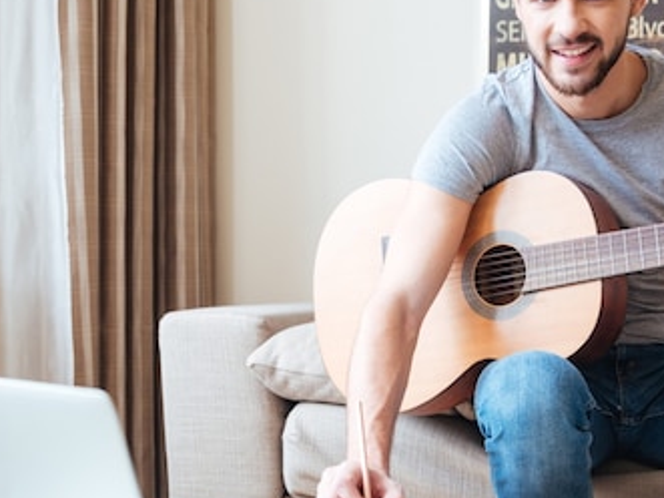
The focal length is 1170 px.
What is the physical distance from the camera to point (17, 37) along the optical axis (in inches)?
92.7

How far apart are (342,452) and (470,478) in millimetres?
211

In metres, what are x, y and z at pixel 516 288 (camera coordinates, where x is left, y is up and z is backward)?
(-0.26, -0.06, -1.69)

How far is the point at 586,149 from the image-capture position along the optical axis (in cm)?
171

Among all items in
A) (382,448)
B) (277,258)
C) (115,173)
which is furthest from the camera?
(277,258)

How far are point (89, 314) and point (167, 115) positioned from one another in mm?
608

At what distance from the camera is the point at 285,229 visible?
291 cm

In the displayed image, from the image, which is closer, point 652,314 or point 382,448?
point 382,448

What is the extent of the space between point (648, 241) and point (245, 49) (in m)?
1.59

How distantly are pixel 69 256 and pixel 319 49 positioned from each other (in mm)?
916

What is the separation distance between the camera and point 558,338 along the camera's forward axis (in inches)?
63.9

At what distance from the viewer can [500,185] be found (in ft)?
5.64

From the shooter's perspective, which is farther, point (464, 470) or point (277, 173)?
point (277, 173)

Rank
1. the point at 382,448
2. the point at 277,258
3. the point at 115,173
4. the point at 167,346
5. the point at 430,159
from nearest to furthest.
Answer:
the point at 382,448, the point at 430,159, the point at 167,346, the point at 115,173, the point at 277,258

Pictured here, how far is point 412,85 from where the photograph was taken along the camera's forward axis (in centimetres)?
284

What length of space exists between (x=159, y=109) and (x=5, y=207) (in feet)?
1.71

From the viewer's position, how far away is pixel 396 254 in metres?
1.65

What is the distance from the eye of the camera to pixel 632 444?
166cm

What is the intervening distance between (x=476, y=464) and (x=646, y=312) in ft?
1.11

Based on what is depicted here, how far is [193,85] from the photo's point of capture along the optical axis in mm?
2744

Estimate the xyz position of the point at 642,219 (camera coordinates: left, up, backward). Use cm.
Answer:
(-44, 4, -169)

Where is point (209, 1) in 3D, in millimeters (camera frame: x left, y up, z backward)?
(304, 614, -2927)
